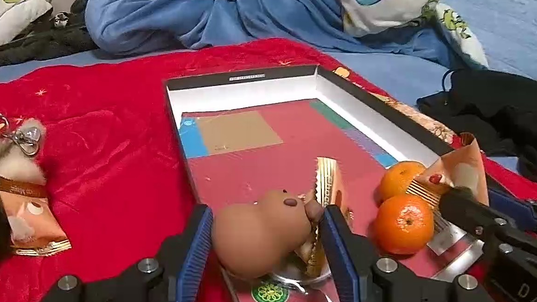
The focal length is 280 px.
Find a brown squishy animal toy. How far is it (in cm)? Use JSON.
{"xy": [250, 236], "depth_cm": 10.5}
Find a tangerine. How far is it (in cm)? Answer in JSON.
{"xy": [405, 225], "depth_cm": 14.5}
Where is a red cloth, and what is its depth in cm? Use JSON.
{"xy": [119, 190], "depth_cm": 20.8}
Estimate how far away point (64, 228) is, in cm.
16.3
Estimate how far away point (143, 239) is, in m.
0.167
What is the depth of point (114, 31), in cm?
54.6
